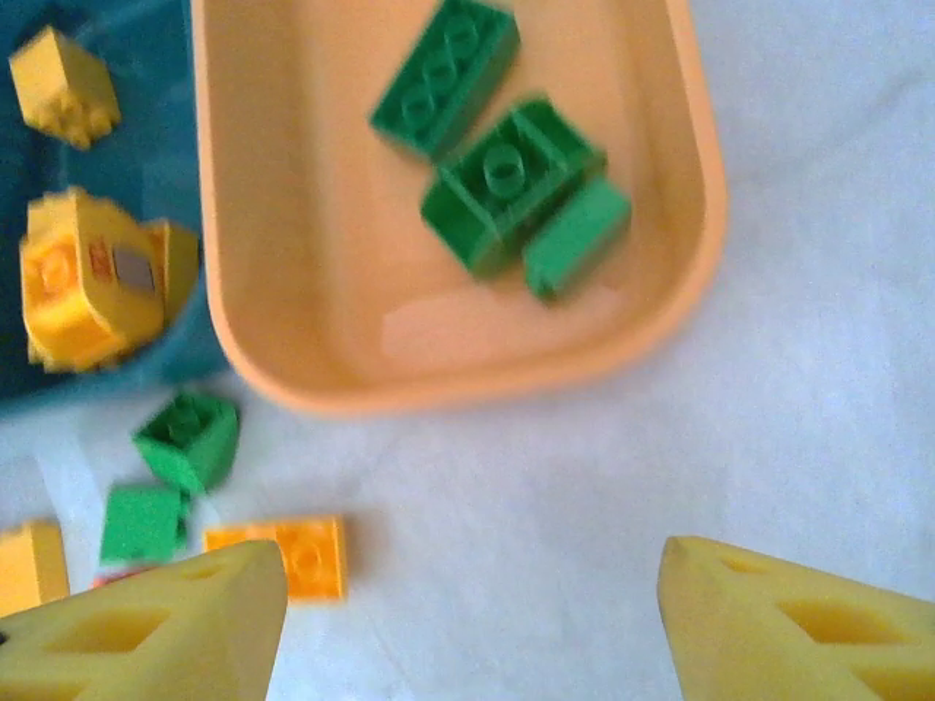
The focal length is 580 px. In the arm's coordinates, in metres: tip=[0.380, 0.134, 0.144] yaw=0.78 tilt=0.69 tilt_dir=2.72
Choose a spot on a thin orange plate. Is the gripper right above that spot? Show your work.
Thin orange plate: pixel (300, 555)
Where the gripper would land: (569, 503)
Offset right in the picture ≈ -0.104 m
Offset up in the picture ≈ -0.021 m
Picture right, in the arm's axes = (cos(yaw), sin(yaw)) = (cos(0.78), sin(0.78)) = (0.711, 0.703)
Picture up, in the arm's axes = (-sin(yaw), cos(yaw)) = (-0.703, 0.711)
Move = offset right × picture right + offset up × picture up = -0.104 × (0.711, 0.703) + (-0.021) × (-0.703, 0.711) = (-0.059, -0.088) m
Target = tip + move = (0.380, 0.134) + (-0.059, -0.088) = (0.321, 0.046) m
Distance to move = √((-0.059)² + (-0.088)²) = 0.106 m
Lined up (within 0.02 m)? 0.106 ≥ 0.02, so no
